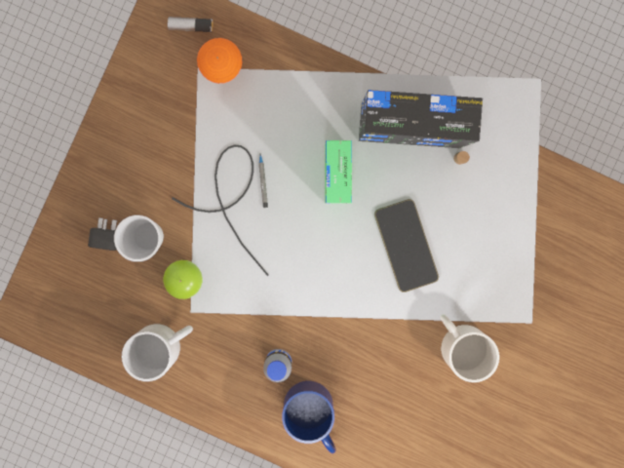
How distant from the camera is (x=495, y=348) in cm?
166.8

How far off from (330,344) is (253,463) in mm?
754

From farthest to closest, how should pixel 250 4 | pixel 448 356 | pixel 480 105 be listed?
pixel 250 4
pixel 448 356
pixel 480 105

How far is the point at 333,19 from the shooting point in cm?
240.0

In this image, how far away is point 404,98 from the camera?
60.94 inches

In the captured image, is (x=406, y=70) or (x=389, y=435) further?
(x=406, y=70)

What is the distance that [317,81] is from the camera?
1.758 meters

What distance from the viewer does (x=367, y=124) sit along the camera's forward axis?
5.082ft

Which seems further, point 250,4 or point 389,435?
point 250,4

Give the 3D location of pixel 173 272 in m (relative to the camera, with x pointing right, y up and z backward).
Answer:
(-0.218, -0.061, -1.714)

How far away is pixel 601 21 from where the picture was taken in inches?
94.50

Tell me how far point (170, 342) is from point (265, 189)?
289 millimetres

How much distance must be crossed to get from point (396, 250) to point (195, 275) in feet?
1.064

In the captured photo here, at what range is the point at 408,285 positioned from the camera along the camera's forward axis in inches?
69.27

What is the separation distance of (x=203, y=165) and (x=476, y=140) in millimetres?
461

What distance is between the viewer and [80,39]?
240.1cm

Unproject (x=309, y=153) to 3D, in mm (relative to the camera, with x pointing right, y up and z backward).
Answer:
(-4, 130, -1762)
